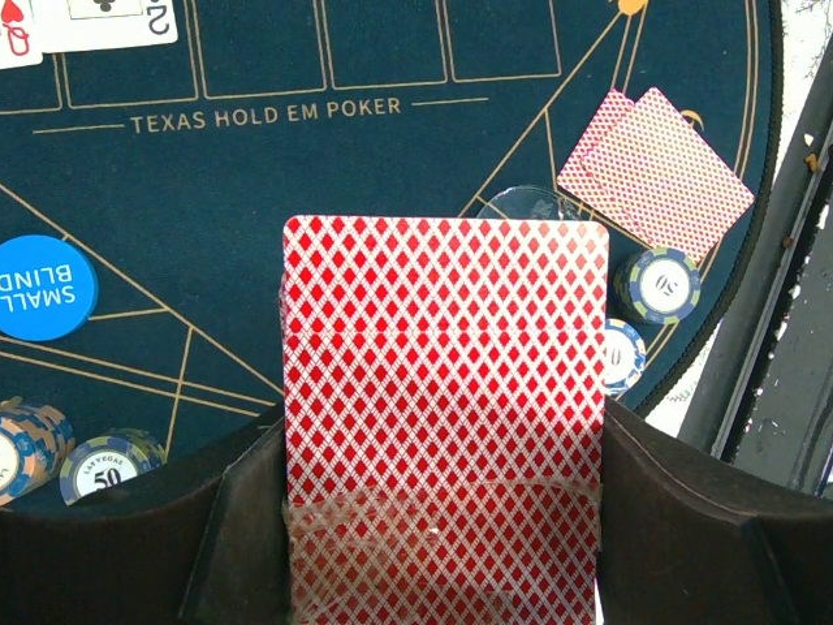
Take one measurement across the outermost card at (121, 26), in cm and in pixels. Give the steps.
Physical size: about 6.0 cm
Opposite edges: (43, 26), (176, 26)
Size in pixels = 176 - 43 = 133 px
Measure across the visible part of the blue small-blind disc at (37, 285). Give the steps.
Physical size: about 5.0 cm
Opposite edges: (37, 236), (37, 341)
Size in pixels = 341 - 236 = 105 px
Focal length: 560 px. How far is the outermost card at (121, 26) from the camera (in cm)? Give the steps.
Depth = focal length * physical size / size in pixels = 560 * 6.0 / 133 = 25.3 cm
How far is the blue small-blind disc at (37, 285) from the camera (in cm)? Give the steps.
Depth = focal length * physical size / size in pixels = 560 * 5.0 / 105 = 26.7 cm
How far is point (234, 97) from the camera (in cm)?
27.9
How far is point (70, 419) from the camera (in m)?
0.27
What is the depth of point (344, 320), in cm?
10.4
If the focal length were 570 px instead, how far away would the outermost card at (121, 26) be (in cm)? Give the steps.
Depth = focal length * physical size / size in pixels = 570 * 6.0 / 133 = 25.7 cm
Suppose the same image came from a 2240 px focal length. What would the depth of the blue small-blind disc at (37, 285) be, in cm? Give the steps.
Depth = focal length * physical size / size in pixels = 2240 * 5.0 / 105 = 106.7 cm
